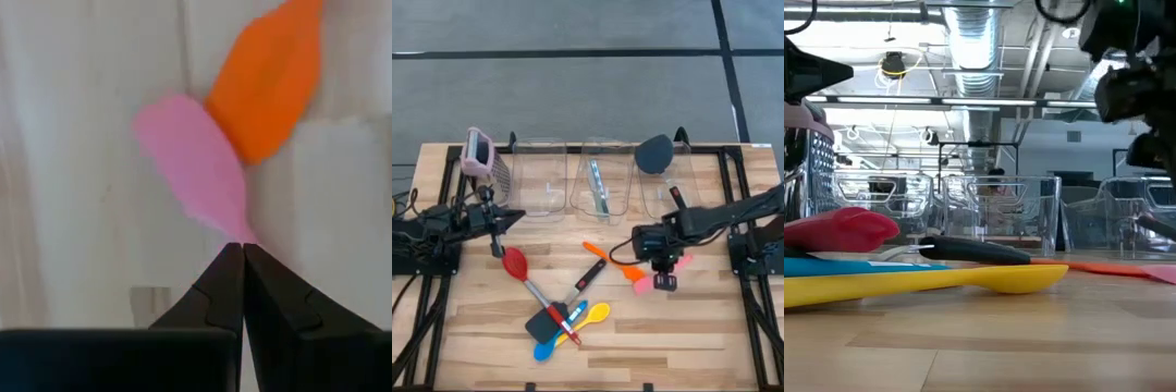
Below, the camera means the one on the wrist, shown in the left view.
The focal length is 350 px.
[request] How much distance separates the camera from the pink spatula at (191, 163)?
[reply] roughly 16.2 centimeters
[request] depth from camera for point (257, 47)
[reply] roughly 14.5 centimeters
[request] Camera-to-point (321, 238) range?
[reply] roughly 15.7 centimeters
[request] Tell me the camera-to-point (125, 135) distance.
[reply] roughly 17.1 centimeters
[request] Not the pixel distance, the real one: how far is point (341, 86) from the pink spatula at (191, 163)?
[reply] roughly 7.1 centimeters
